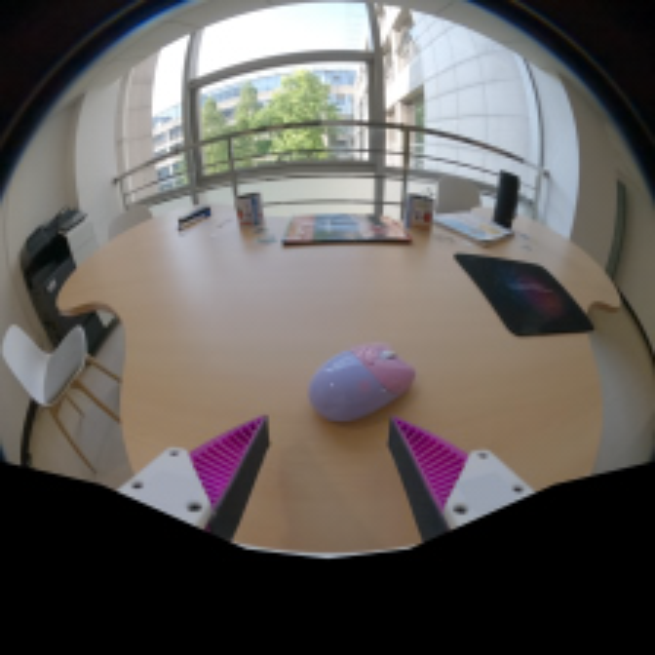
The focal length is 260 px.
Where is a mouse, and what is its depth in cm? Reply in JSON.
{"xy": [355, 384], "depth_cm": 20.6}
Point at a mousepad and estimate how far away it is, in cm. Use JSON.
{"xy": [527, 296], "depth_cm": 35.8}
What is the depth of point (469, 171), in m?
1.518
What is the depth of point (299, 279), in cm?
40.1
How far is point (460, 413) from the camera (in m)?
0.212
